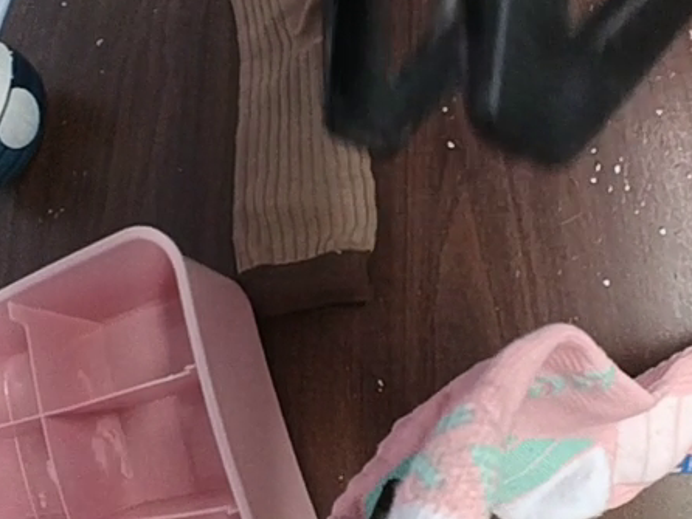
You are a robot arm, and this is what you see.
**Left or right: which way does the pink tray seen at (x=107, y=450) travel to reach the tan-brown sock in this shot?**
right

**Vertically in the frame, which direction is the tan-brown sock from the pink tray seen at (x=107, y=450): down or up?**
up

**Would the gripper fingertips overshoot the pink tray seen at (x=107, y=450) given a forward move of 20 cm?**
yes

